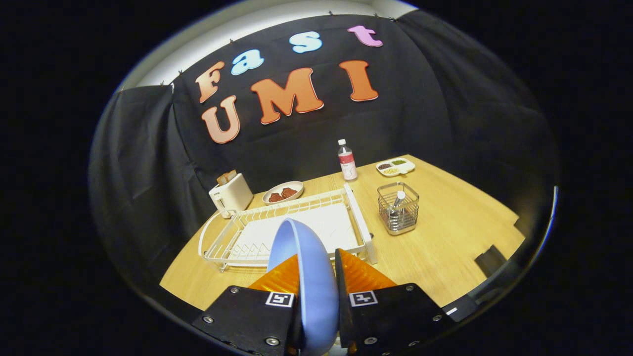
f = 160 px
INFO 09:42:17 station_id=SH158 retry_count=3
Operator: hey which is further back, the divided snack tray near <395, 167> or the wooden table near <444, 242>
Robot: The divided snack tray.
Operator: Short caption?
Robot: Gripper holding a blue dish over a table
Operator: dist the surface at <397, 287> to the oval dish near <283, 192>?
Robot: 72.0 centimetres.
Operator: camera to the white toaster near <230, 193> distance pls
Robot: 59.7 centimetres.
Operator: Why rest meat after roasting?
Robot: Resting lets the juices settle so the meat stays moist when it is cut.
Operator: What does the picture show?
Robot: A gripper holds a blue dish near a white dish rack on a wooden table, with a toaster, a bottle and a wire basket around it and colorful letters on a black curtain behind.
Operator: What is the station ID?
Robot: The station ID is SH158.
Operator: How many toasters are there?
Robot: One
